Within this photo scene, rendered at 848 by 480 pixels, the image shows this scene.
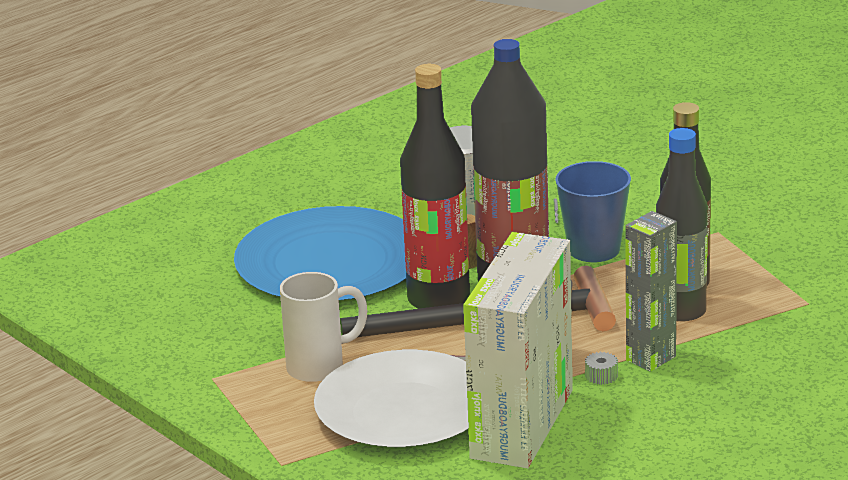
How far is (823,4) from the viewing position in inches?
148.07

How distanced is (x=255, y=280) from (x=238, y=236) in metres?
0.140

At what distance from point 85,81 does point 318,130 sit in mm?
2032

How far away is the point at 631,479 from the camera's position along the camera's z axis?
2.717 meters

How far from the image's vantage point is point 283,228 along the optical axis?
3.211 m

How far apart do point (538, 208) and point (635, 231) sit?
21.7cm

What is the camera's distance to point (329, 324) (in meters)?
2.886

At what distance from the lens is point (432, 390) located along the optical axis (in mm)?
2878

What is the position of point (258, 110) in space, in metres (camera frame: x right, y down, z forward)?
(-0.341, -0.267, 5.254)

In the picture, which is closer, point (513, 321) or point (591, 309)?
point (513, 321)

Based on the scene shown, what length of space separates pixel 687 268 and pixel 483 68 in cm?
75.0

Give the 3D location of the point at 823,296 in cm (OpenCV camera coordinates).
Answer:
(47.4, 6.7, 303.1)

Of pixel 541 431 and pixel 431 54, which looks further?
pixel 431 54

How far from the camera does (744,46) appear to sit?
3.646 m

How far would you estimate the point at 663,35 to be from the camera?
3.691 metres

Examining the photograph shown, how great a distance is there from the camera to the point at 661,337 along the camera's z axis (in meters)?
2.892

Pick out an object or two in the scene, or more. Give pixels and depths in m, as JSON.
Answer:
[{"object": "mug", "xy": [315, 324], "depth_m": 2.876}, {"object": "gear", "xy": [601, 368], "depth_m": 2.872}]

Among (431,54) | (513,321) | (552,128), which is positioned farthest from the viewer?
(431,54)
